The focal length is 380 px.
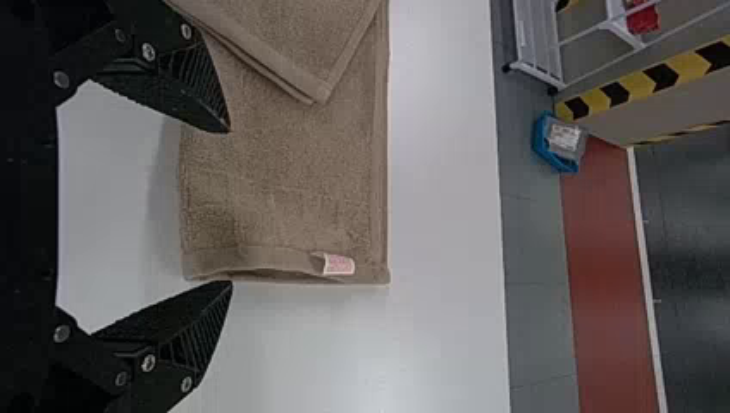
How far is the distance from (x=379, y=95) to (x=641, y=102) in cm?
205.8

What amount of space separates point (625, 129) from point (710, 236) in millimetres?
1877

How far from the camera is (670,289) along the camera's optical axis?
2.60 metres

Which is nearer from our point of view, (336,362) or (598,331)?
(336,362)

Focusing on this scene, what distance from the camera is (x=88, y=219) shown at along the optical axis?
21.9 centimetres

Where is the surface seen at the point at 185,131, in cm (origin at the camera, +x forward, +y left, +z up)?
(25.1, 12.5, 4.9)

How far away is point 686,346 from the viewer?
2580 millimetres

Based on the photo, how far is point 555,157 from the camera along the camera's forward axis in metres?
1.90

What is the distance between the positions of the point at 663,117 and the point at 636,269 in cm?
95.4

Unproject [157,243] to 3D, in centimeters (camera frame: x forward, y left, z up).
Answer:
(23.7, 13.6, -2.5)

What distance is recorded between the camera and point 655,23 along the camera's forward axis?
156.2cm

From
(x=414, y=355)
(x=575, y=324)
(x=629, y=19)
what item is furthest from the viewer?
(x=575, y=324)

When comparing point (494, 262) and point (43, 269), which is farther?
point (494, 262)

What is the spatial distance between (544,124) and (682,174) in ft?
6.90

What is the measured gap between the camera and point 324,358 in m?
0.29

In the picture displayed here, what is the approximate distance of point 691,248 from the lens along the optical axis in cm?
292.4

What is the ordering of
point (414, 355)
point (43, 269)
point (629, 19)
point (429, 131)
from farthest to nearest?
point (629, 19) > point (429, 131) > point (414, 355) > point (43, 269)

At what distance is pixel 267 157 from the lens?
0.925 ft

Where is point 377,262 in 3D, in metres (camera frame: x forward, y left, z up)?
(0.317, -0.006, -0.049)

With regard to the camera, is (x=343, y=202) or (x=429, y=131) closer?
(x=343, y=202)

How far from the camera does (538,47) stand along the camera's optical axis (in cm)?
194.7

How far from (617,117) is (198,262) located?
7.716ft

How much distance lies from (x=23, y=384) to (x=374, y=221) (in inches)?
9.86
